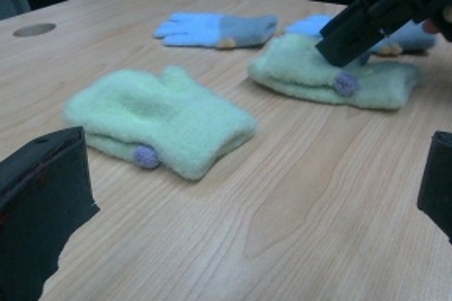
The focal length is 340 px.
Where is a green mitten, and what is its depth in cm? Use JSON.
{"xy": [154, 119], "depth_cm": 20.6}
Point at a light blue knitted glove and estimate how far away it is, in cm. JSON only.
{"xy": [207, 30], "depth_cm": 35.3}
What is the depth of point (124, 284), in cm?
13.9
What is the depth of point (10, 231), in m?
0.062
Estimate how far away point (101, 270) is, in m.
0.145
